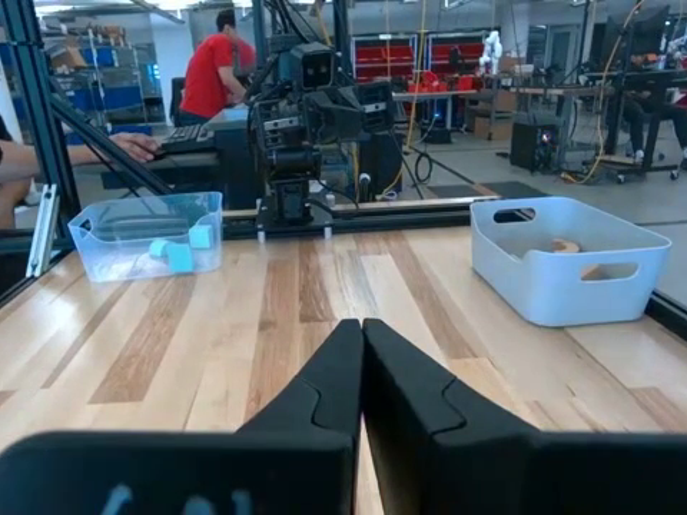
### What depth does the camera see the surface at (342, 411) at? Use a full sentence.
The surface at (342, 411) is at a depth of 64 millimetres.

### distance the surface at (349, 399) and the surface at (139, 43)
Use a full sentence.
The Euclidean distance from the surface at (349, 399) to the surface at (139, 43) measures 4600 millimetres.

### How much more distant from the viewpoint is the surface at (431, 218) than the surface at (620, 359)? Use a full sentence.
Behind the surface at (620, 359), at a greater camera distance, sits the surface at (431, 218), by 360 millimetres.

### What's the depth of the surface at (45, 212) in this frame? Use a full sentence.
The surface at (45, 212) lies at roughly 661 millimetres from the camera.

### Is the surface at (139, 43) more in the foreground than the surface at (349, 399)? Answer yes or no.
no

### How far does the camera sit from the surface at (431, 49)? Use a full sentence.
The camera sees the surface at (431, 49) at a depth of 4325 millimetres.

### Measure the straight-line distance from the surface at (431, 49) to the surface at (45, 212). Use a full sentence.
The real-world distance between the surface at (431, 49) and the surface at (45, 212) is approximately 4284 millimetres.

